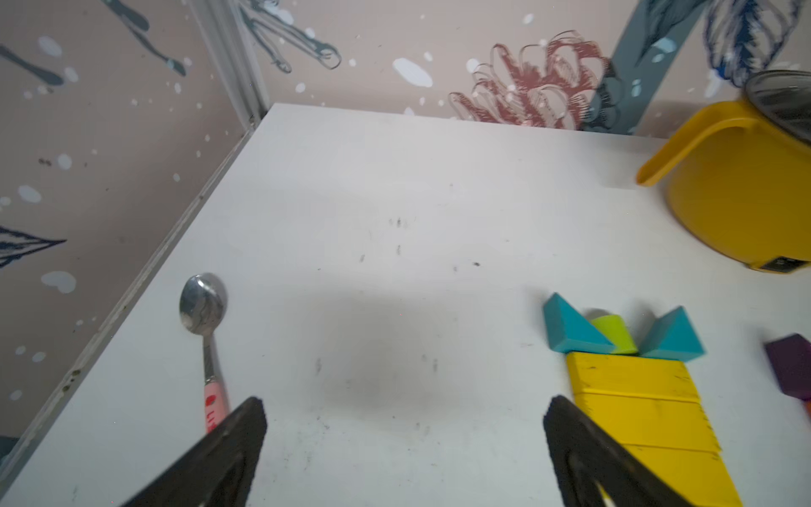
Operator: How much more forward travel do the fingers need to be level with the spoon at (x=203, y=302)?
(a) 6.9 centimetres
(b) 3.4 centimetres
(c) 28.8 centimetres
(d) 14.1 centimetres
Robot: (d) 14.1 centimetres
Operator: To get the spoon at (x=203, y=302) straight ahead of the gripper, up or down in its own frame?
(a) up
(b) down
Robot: (b) down
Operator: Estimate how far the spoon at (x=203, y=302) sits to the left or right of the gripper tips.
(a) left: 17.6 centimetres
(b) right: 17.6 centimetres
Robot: (a) left: 17.6 centimetres
